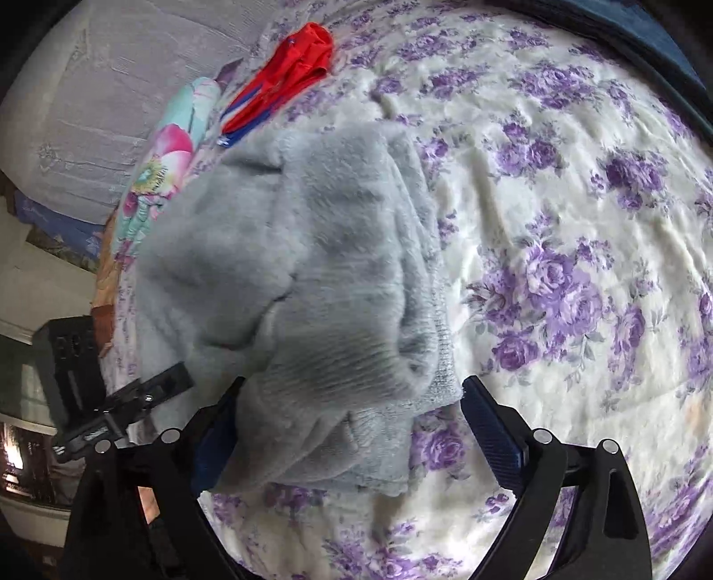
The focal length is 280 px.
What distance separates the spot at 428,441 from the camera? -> 11.5 cm
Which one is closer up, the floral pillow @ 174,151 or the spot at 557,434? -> the spot at 557,434
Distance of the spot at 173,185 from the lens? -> 41.3 cm
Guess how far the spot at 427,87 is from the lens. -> 17.4 cm
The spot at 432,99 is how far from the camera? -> 16.8 cm
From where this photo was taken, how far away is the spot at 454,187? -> 14.4 cm
